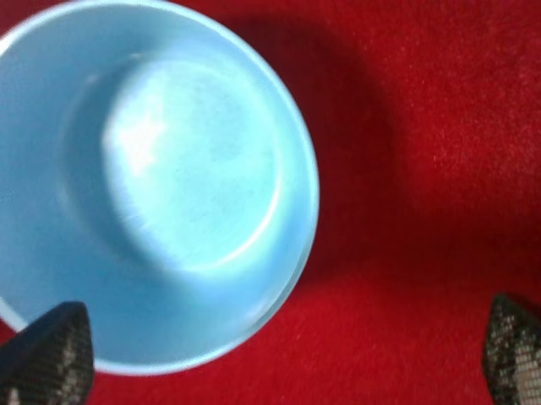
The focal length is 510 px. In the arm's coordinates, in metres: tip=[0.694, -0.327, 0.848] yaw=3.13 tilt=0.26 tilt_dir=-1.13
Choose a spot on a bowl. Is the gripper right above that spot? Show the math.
Bowl: at (161, 186)
Where the gripper would land: (292, 265)
Error right in the picture ≈ -0.056 m
Error up in the picture ≈ 0.019 m
Picture right, in the arm's axes = (cos(yaw), sin(yaw)) = (cos(3.13), sin(3.13)) = (-1.000, 0.012)
Picture up, in the arm's axes = (-sin(yaw), cos(yaw)) = (-0.012, -1.000)
Move = error right × picture right + error up × picture up = -0.056 × (-1.000, 0.012) + 0.019 × (-0.012, -1.000) = (0.056, -0.020) m
New position = tip + move = (0.694, -0.327) + (0.056, -0.020) = (0.750, -0.347) m
Distance to move = √(0.056² + (-0.020)²) = 0.059 m
Lined up (within 0.02 m)? 0.059 ≥ 0.02, so no
